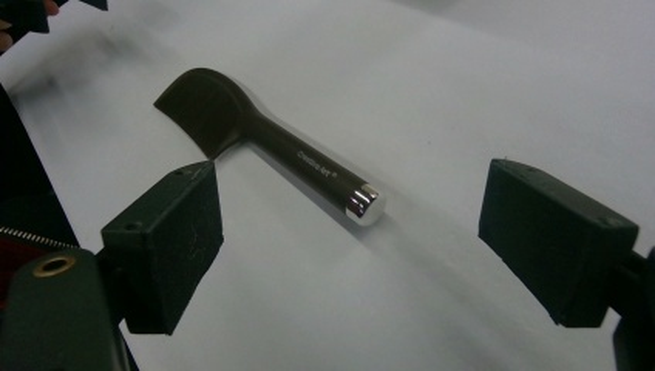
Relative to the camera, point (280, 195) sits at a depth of 19 centimetres.
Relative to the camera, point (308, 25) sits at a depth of 26 centimetres.
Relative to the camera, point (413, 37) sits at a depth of 22 centimetres.
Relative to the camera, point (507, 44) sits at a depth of 19 centimetres.
